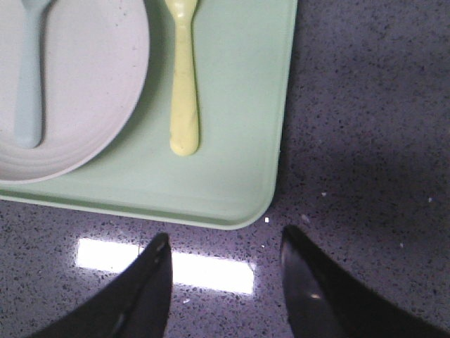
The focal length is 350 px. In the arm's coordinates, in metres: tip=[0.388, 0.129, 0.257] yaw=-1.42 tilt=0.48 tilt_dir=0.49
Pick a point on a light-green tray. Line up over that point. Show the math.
Light-green tray: at (221, 186)
Where the gripper would land: (263, 221)
Gap right in the image ≈ -0.030 m
Gap up in the image ≈ 0.026 m
Image right, in the arm's axes = (cos(yaw), sin(yaw)) = (cos(-1.42), sin(-1.42)) = (0.150, -0.989)
Image up, in the arm's axes = (-sin(yaw), cos(yaw)) = (0.989, 0.150)
Move = gap right · image right + gap up · image up = -0.030 · (0.150, -0.989) + 0.026 · (0.989, 0.150) = (0.021, 0.034) m
Target = tip + move = (0.388, 0.129) + (0.021, 0.034) = (0.409, 0.163) m
Distance to move = √(0.021² + 0.034²) = 0.040 m
Lined up before the move (within 0.02 m)? 0.040 ≥ 0.02, so no
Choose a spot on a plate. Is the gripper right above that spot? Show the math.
Plate: at (95, 40)
Where the gripper would land: (263, 221)
Gap right in the image ≈ -0.124 m
Gap up in the image ≈ 0.142 m
Image right, in the arm's axes = (cos(yaw), sin(yaw)) = (cos(-1.42), sin(-1.42)) = (0.150, -0.989)
Image up, in the arm's axes = (-sin(yaw), cos(yaw)) = (0.989, 0.150)
Move = gap right · image right + gap up · image up = -0.124 · (0.150, -0.989) + 0.142 · (0.989, 0.150) = (0.122, 0.144) m
Target = tip + move = (0.388, 0.129) + (0.122, 0.144) = (0.510, 0.273) m
Distance to move = √(0.122² + 0.144²) = 0.189 m
Lined up (within 0.02 m)? 0.189 ≥ 0.02, so no
